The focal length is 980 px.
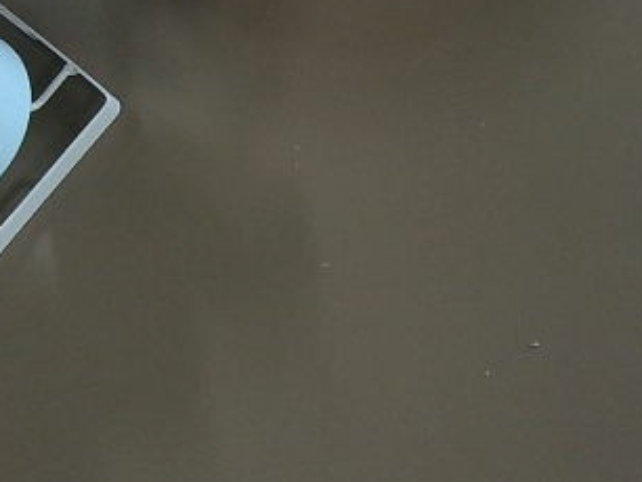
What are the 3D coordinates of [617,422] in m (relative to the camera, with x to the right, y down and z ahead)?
(0.115, 0.070, 0.387)

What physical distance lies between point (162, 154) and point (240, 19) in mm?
70

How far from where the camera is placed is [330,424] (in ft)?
1.322

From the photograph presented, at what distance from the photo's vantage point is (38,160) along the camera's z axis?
43.2 centimetres

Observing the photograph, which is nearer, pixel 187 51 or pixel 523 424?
pixel 523 424

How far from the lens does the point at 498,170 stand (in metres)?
0.407

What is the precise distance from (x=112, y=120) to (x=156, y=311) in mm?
88

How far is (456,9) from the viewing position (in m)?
0.418

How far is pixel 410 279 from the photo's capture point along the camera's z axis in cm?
40.6

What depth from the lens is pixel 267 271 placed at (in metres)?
0.415

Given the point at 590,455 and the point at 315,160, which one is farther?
the point at 315,160

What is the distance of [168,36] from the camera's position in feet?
1.430

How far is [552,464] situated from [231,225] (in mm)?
161

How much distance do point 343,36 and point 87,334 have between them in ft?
0.557

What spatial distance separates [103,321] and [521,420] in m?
0.178

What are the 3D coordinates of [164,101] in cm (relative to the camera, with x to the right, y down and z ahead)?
(-7.0, -6.2, 43.2)

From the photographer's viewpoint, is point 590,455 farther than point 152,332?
No

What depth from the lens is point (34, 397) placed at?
1.385 ft

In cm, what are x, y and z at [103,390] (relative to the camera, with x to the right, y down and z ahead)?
(-9.1, 6.3, 41.8)

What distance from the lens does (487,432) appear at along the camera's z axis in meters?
0.394

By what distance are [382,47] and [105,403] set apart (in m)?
0.192
